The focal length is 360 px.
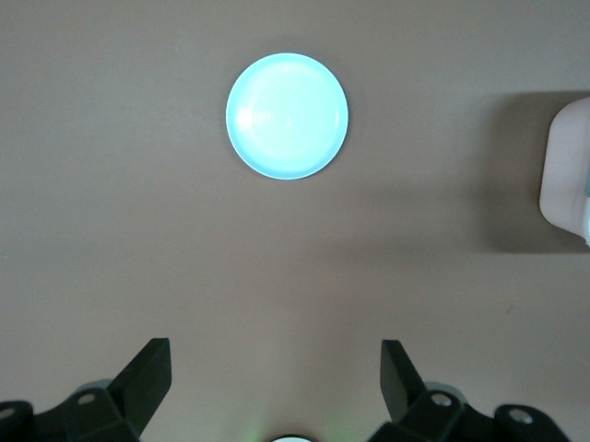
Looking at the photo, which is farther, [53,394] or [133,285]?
[53,394]

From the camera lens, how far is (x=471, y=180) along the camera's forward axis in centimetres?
57.4

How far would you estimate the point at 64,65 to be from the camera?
1.807 ft

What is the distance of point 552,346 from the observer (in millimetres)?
632

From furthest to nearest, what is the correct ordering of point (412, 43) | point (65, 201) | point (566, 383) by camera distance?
point (566, 383) > point (65, 201) > point (412, 43)

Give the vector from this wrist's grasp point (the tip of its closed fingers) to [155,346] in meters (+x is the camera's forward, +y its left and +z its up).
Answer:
(-0.024, 0.046, 0.014)

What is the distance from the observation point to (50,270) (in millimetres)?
622

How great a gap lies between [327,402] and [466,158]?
0.497 metres

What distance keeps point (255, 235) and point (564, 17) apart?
568 millimetres

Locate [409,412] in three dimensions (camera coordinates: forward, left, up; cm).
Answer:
(10.3, -3.2, -5.5)

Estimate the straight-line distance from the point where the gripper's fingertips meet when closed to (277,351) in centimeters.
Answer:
51.0

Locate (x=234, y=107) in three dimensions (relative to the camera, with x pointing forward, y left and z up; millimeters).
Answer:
(548, 97, 181)

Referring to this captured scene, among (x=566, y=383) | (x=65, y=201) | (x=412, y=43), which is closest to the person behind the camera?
(x=412, y=43)

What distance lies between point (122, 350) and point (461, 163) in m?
0.676

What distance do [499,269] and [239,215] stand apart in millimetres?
449

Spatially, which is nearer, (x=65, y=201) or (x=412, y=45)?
(x=412, y=45)

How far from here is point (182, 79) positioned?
55.1 centimetres

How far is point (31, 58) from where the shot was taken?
550mm

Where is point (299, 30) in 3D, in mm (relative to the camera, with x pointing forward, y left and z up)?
(533, -2, 292)

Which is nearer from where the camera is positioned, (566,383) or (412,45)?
(412,45)

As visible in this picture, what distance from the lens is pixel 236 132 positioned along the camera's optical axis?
21.90 inches

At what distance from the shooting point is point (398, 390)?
0.412ft

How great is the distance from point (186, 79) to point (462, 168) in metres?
0.457

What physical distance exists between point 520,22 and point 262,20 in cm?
38.2

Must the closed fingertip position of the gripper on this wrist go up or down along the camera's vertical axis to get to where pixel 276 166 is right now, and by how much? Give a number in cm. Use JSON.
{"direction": "up", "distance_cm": 15.6}

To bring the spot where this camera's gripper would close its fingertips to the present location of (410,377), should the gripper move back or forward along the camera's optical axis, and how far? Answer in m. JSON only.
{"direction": "back", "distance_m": 0.044}

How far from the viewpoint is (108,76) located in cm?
55.3
